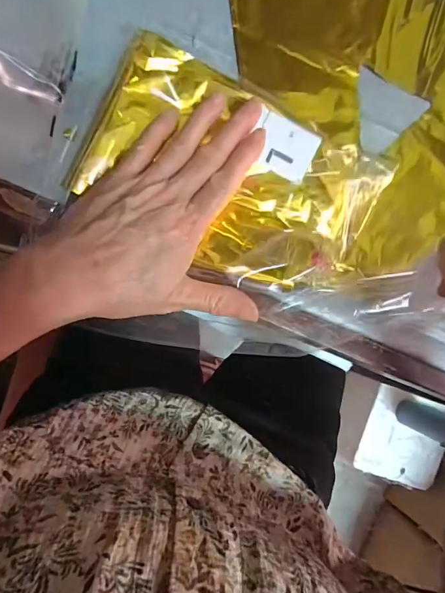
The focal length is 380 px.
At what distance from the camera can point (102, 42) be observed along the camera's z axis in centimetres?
29.2

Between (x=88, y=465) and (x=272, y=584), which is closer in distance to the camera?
(x=272, y=584)

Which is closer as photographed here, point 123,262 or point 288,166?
point 123,262

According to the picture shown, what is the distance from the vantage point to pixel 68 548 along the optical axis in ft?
0.644

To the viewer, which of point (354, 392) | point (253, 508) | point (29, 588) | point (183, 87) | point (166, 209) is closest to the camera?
point (29, 588)

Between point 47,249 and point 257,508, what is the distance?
0.939ft

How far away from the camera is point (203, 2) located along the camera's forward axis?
1.015 ft

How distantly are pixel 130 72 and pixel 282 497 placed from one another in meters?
0.382

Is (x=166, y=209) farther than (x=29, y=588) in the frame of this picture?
Yes

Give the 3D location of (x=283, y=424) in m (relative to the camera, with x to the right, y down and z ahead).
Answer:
(0.091, 0.190, 0.567)

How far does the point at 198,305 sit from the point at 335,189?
147 millimetres

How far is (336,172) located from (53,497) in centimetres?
30.3

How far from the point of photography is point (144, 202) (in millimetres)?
253

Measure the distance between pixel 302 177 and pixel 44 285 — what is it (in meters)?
0.203

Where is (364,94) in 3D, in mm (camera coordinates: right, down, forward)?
(122, -174, 334)

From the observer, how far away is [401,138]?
34.1 cm

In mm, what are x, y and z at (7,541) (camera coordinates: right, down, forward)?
(-113, 128, 196)

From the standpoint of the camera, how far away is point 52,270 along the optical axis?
0.226 m

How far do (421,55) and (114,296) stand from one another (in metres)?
0.342

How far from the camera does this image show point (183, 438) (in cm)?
34.7

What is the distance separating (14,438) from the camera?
261mm

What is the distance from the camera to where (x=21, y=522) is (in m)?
0.207

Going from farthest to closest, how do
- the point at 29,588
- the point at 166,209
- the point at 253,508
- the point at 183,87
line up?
the point at 253,508, the point at 183,87, the point at 166,209, the point at 29,588
